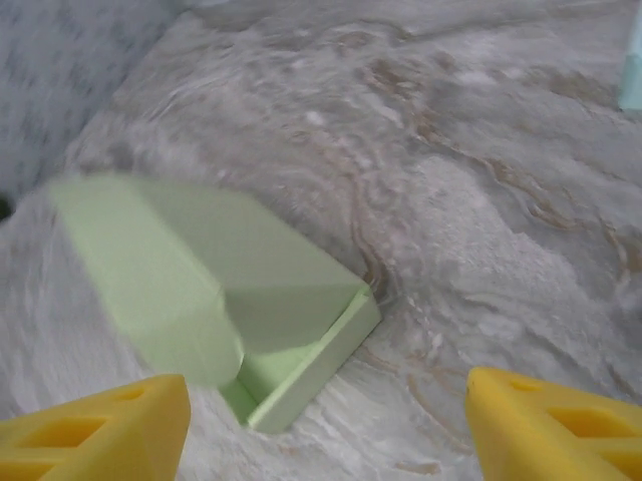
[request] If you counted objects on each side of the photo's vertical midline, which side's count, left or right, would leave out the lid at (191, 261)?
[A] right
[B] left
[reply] A
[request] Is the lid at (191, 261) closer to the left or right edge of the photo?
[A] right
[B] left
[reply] B
